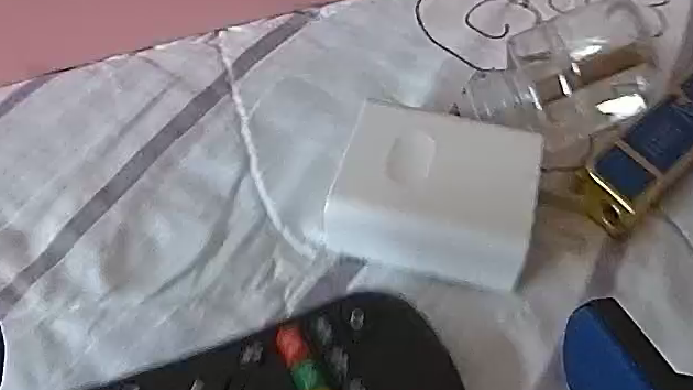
0.76 in of clearance, enough for the white plug-in charger located at (431, 192)?
no
